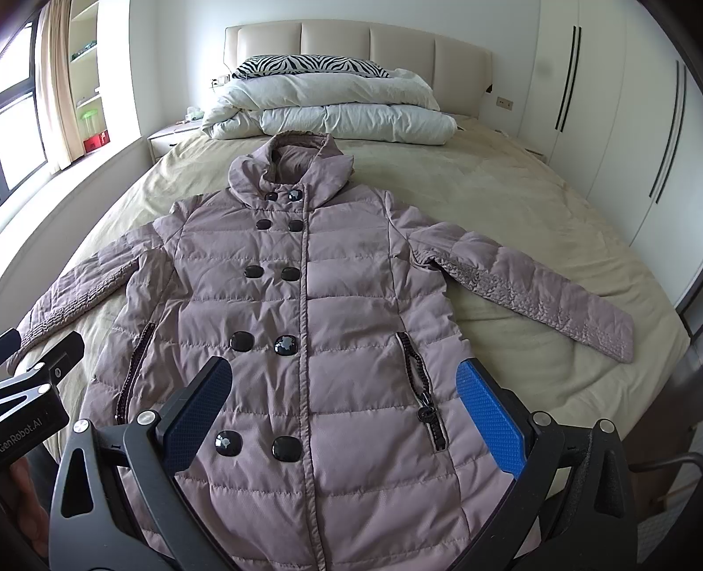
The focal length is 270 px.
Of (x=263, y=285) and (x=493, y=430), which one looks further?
(x=263, y=285)

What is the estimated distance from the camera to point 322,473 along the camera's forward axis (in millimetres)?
190

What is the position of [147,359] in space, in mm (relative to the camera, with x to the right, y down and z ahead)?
(-230, 85, 235)

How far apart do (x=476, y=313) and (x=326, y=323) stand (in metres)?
0.21

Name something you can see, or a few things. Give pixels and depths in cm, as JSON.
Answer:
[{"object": "mauve quilted coat", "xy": [334, 299], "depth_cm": 33.4}, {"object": "olive bed sheet", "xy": [528, 211], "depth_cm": 60.6}, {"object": "folded white duvet", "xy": [334, 114], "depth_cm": 81.8}, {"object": "zebra pillow", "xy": [308, 65], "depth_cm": 73.6}]

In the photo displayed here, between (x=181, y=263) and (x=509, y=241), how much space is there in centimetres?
60.6

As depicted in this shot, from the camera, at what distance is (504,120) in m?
1.71

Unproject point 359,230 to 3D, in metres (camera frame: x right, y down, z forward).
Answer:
(0.013, -0.089, 0.436)

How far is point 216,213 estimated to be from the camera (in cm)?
44.4

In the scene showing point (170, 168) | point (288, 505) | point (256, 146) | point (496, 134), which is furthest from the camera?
point (496, 134)

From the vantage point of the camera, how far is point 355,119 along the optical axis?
0.83m

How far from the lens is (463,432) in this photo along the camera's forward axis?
22.2 cm

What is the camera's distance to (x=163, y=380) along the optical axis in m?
0.23

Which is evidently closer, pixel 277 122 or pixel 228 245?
pixel 228 245

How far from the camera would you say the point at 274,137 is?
0.55m

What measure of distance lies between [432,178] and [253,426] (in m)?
0.70

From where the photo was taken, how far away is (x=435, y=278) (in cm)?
36.9

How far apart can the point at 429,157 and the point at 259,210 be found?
2.040 ft
